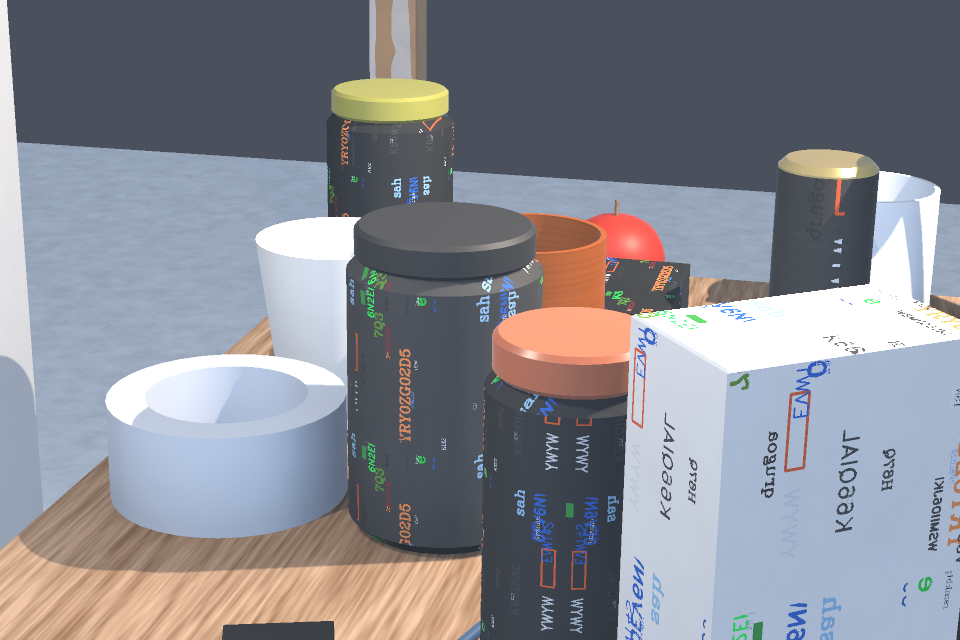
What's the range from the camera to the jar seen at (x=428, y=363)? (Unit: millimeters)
about 720 mm
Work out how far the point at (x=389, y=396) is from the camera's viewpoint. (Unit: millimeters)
about 731 mm
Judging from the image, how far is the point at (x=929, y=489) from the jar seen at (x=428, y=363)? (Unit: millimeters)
about 256 mm
